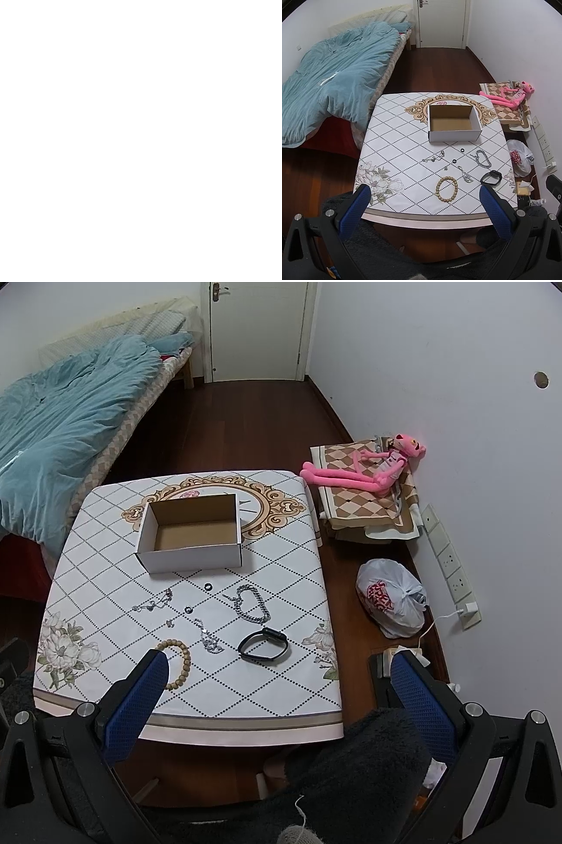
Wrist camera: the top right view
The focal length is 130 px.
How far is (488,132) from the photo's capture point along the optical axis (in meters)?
0.48

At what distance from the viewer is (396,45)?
956 millimetres

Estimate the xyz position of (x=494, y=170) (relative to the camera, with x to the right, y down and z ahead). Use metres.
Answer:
(0.234, 0.099, 0.376)

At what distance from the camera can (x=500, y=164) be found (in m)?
0.41

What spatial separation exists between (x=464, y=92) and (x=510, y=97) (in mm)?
515

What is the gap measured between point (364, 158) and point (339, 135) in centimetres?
27.3

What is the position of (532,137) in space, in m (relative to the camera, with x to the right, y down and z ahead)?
(0.863, -0.034, 0.767)

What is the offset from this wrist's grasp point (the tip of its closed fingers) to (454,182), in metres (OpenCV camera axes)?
(0.098, 0.089, 0.260)

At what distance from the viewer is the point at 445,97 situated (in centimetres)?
59.8

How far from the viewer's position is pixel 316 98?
42.8 cm

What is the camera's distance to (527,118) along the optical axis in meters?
0.78

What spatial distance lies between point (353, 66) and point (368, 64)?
0.264 feet

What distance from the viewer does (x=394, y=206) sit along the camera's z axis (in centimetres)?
36.0

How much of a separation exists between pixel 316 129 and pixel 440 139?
0.56 m

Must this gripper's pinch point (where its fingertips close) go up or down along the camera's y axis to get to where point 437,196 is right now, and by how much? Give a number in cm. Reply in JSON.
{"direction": "down", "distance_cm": 12.8}

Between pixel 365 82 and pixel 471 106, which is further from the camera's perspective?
pixel 365 82

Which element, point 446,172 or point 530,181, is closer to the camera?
point 446,172

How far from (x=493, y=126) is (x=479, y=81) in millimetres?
1220

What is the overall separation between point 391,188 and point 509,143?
2.920 ft

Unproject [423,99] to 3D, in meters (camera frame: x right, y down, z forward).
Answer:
(0.008, -0.188, 0.594)

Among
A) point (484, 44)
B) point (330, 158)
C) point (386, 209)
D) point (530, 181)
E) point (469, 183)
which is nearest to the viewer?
point (386, 209)

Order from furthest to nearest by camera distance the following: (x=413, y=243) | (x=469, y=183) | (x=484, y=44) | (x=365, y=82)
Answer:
(x=484, y=44) → (x=413, y=243) → (x=365, y=82) → (x=469, y=183)

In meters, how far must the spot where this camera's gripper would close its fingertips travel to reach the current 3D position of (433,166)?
0.30

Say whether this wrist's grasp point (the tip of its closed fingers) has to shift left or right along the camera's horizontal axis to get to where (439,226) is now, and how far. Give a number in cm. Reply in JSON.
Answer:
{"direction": "right", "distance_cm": 4.8}

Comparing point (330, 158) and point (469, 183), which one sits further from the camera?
point (330, 158)

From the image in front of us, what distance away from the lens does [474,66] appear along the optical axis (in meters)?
1.66

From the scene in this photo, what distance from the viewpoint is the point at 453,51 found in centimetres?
197.0
